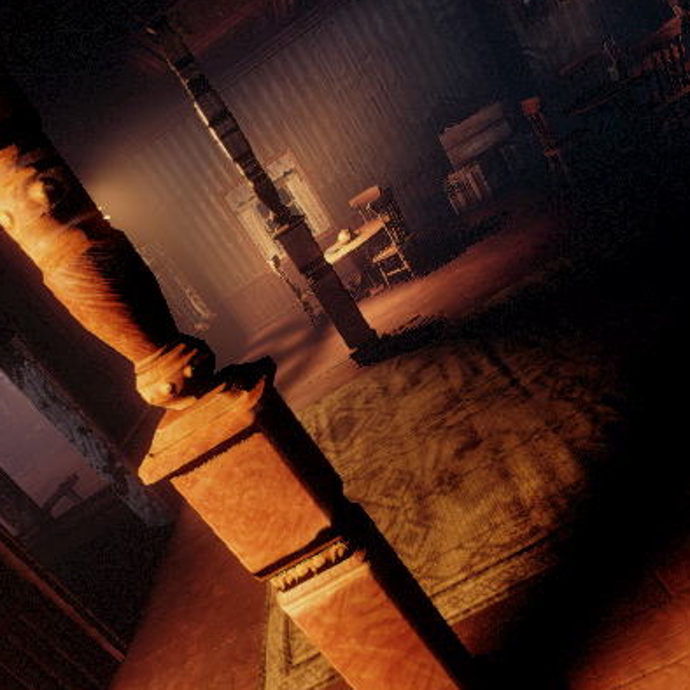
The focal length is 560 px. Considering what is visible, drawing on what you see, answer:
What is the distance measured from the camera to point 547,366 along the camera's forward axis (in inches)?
154

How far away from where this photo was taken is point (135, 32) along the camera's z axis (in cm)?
583

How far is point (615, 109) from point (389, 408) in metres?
7.11

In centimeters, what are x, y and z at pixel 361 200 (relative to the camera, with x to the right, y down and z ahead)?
(27, -226, 910)

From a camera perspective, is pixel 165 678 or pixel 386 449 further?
pixel 386 449

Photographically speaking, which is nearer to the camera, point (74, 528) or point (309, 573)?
point (309, 573)

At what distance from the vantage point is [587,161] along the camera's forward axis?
7.67 metres

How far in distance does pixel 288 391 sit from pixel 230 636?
363cm

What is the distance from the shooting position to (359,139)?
10.2m

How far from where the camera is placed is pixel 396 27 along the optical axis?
31.9 feet

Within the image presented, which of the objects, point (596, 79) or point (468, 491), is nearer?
point (468, 491)

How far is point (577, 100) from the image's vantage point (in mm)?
7642

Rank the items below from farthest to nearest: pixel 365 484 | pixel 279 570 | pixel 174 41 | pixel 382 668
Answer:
pixel 174 41
pixel 365 484
pixel 382 668
pixel 279 570

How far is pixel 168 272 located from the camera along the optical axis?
950cm

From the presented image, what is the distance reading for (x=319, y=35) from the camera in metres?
9.72

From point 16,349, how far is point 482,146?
754 cm

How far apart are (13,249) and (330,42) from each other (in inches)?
257

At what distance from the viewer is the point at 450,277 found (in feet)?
23.0

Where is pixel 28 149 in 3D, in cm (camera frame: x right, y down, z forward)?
(-68, -42, 125)

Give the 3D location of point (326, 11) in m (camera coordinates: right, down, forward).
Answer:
(-0.29, -5.39, 9.54)

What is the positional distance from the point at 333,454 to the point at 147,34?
4789 millimetres

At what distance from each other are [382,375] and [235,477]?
4092 millimetres

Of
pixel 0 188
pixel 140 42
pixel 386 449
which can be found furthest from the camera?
pixel 140 42
